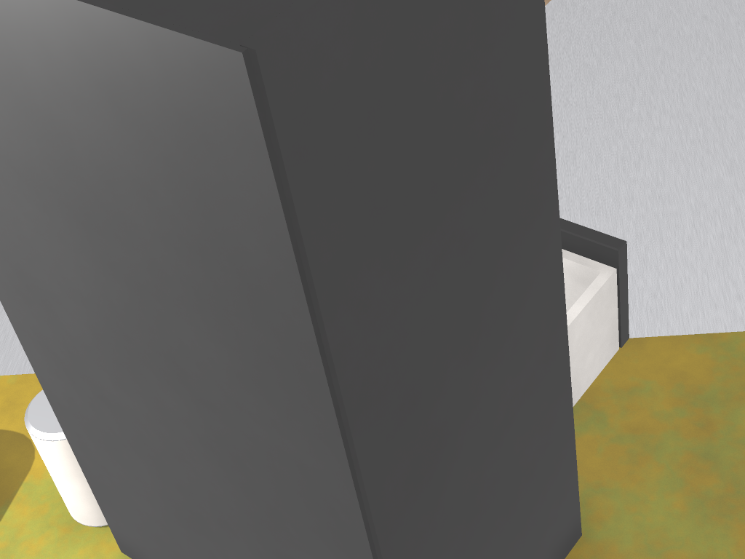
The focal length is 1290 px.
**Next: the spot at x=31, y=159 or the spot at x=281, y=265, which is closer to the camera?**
spot at x=281, y=265

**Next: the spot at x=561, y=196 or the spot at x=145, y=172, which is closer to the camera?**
spot at x=145, y=172

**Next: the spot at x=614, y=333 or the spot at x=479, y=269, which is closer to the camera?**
spot at x=479, y=269

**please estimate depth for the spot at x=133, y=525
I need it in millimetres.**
1006

